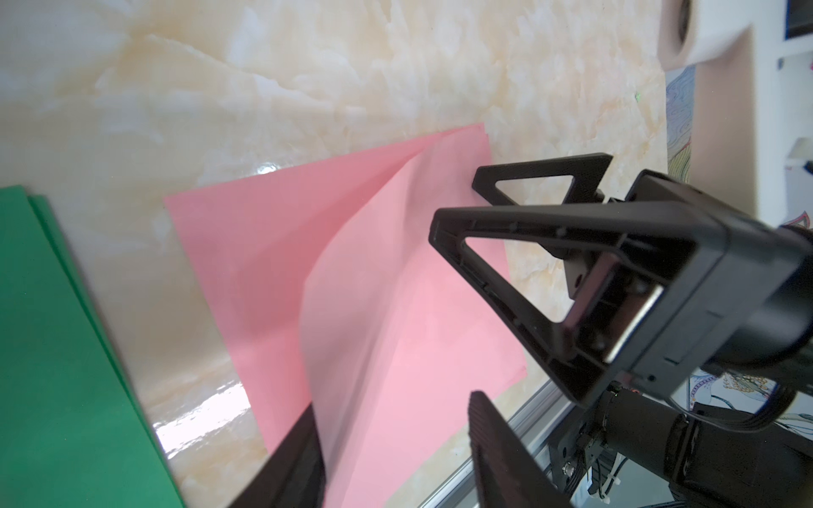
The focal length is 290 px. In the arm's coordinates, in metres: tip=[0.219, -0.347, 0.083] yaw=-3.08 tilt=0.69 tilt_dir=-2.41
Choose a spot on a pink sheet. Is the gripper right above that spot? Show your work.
Pink sheet: at (394, 341)
Going straight down, the gripper lands at: (333, 340)
Error right in the picture ≈ 0.037 m
Error up in the picture ≈ -0.007 m
Picture right, in the arm's axes = (cos(yaw), sin(yaw)) = (cos(-3.08), sin(-3.08)) = (-0.998, -0.062)
Picture up, in the arm's axes = (-sin(yaw), cos(yaw)) = (0.062, -0.998)
Move = error right · picture right + error up · picture up = 0.037 · (-0.998, -0.062) + (-0.007) · (0.062, -0.998) = (-0.037, 0.005) m
Target = tip + move = (0.219, -0.347) + (-0.037, 0.005) = (0.182, -0.342) m
Length of the move = √((-0.037)² + 0.005²) = 0.037 m
Lined up (within 0.02 m)? 0.037 ≥ 0.02, so no
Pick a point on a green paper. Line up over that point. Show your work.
Green paper: at (80, 450)
Going straight down, the gripper lands at: (333, 340)
Error right in the picture ≈ -0.095 m
Error up in the picture ≈ -0.020 m
Picture right, in the arm's axes = (cos(yaw), sin(yaw)) = (cos(-3.08), sin(-3.08)) = (-0.998, -0.062)
Picture up, in the arm's axes = (-sin(yaw), cos(yaw)) = (0.062, -0.998)
Move = error right · picture right + error up · picture up = -0.095 · (-0.998, -0.062) + (-0.020) · (0.062, -0.998) = (0.094, 0.026) m
Target = tip + move = (0.219, -0.347) + (0.094, 0.026) = (0.313, -0.321) m
Length of the move = √(0.094² + 0.026²) = 0.098 m
Already lined up (within 0.02 m)? 0.098 ≥ 0.02, so no
